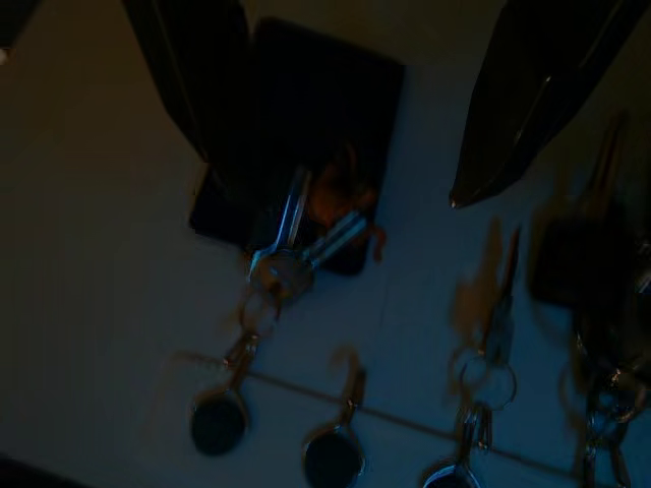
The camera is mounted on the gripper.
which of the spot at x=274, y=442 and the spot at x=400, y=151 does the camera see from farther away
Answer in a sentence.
I'd go with the spot at x=400, y=151.
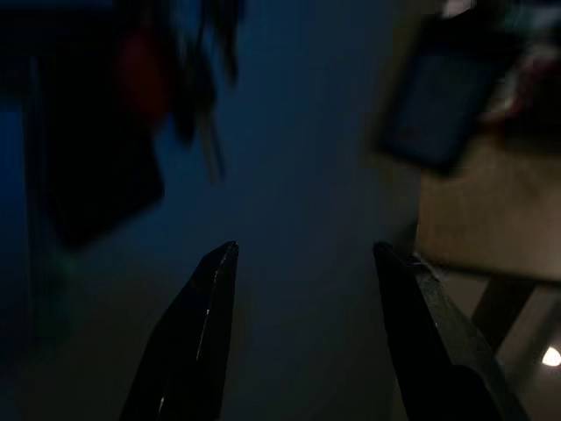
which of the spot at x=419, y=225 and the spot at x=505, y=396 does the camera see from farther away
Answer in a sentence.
I'd go with the spot at x=419, y=225.
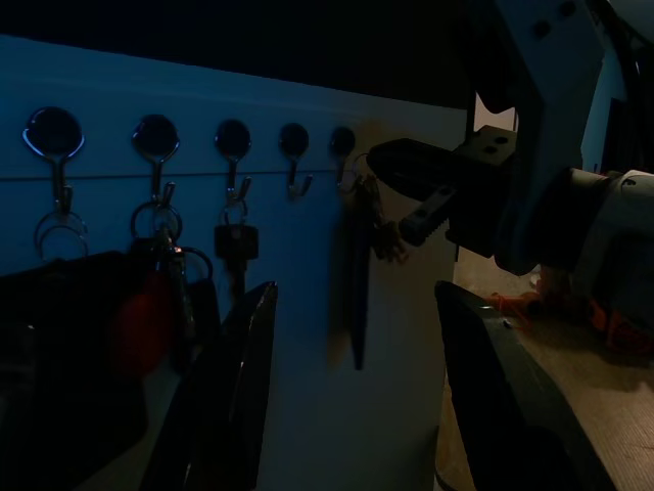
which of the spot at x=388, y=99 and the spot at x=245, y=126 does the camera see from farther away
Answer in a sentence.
I'd go with the spot at x=388, y=99.
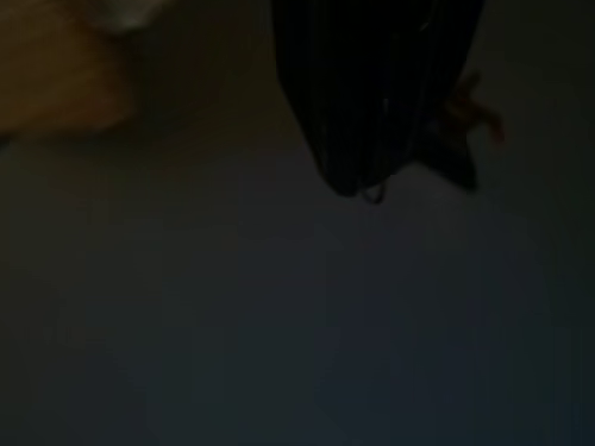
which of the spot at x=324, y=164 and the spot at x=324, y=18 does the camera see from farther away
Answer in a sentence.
I'd go with the spot at x=324, y=164.
